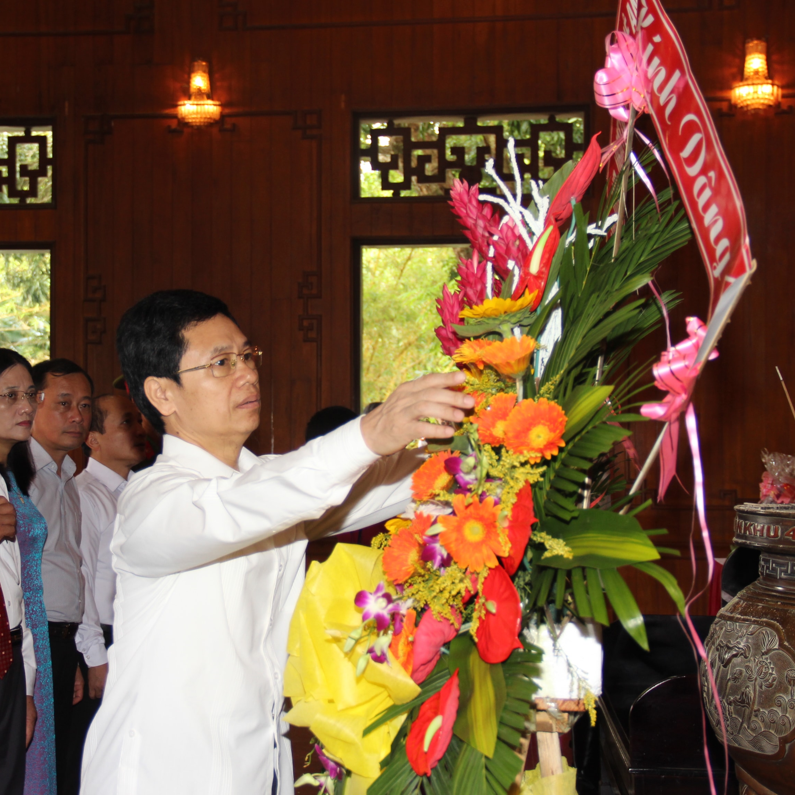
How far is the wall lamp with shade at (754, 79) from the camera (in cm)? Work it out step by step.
Edges: (756, 39), (756, 109)
Actual size ~ 34.6 cm
Apparent size = 109 - 39 = 70 px
Focal length ~ 920 px
Depth = focal length * actual size / apparent size = 920 * 34.6 / 70 = 454.7 cm
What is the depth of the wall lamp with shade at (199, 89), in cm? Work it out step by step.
Edges: (199, 59), (199, 126)
Actual size ~ 34.8 cm
Apparent size = 126 - 59 = 67 px
Depth = focal length * actual size / apparent size = 920 * 34.8 / 67 = 477.9 cm
